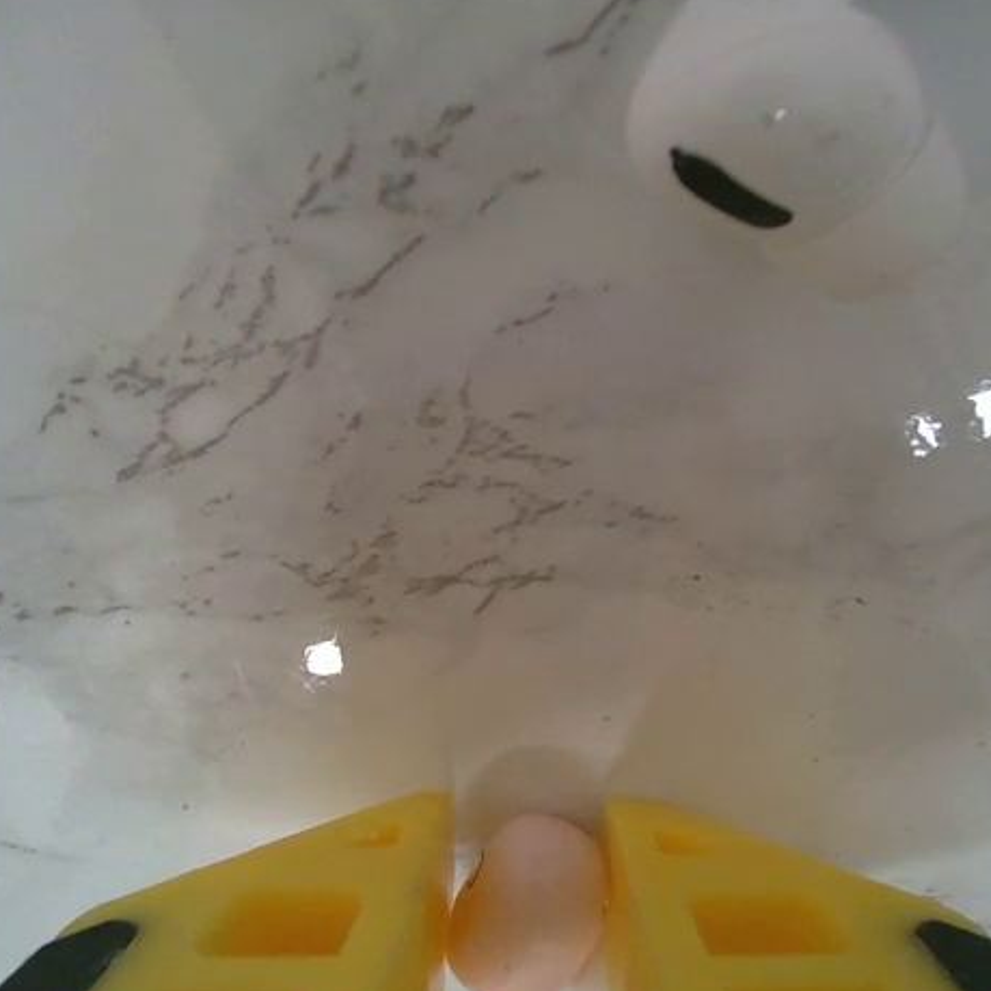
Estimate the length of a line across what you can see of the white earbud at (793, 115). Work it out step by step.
Real size ≈ 2.4 cm
Opposite edges: (658, 42), (958, 204)
Size in pixels = √((958 - 658)² + (204 - 42)²) = 341 px
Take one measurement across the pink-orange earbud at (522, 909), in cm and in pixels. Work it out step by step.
Real size ≈ 1.5 cm
Opposite edges: (471, 881), (599, 951)
Size in pixels = √((599 - 471)² + (951 - 881)²) = 146 px
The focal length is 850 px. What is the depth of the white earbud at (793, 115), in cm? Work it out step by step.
Distance = focal length × real size / size in pixels = 850 × 2.4 / 341 = 6.0 cm
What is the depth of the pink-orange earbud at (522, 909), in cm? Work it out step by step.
Distance = focal length × real size / size in pixels = 850 × 1.5 / 146 = 8.7 cm
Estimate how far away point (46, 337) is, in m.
0.07
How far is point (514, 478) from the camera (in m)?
0.07
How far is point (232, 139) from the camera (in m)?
0.06
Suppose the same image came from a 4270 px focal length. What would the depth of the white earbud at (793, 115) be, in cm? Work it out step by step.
Distance = focal length × real size / size in pixels = 4270 × 2.4 / 341 = 30.1 cm
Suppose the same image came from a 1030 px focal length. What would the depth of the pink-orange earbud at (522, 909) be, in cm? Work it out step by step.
Distance = focal length × real size / size in pixels = 1030 × 1.5 / 146 = 10.6 cm
